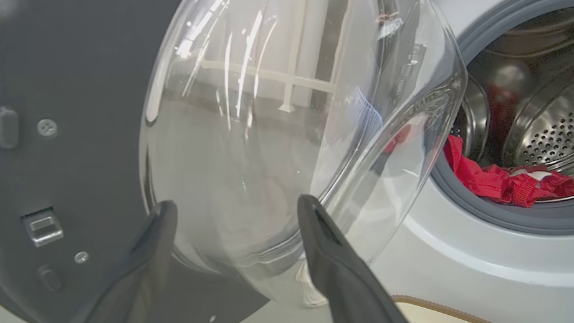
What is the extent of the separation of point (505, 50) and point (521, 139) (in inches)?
7.76

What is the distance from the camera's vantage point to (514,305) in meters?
0.501

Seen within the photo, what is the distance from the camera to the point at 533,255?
0.477 m

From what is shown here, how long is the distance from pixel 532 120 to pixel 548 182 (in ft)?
0.793

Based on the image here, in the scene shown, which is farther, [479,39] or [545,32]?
[545,32]

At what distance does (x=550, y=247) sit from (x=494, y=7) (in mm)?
338

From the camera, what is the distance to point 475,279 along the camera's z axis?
50.5 cm

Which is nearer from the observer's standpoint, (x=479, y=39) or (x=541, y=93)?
(x=479, y=39)

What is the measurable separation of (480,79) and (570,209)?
0.301m

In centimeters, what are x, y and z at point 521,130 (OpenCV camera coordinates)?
(48.3, -6.6, 68.2)

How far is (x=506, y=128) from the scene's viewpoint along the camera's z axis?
0.689 meters

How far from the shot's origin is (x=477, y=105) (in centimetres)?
67.5

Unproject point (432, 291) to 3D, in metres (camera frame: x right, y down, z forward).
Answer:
(0.239, 0.216, 0.543)

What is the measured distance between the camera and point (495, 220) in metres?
0.478

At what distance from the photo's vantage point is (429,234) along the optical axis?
516mm

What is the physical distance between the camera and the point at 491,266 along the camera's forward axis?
50.1cm

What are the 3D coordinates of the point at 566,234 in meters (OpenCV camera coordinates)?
(0.375, 0.098, 0.449)

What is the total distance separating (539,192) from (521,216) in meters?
0.064

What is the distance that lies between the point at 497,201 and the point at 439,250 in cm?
11.6

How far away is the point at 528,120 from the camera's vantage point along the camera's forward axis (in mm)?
672
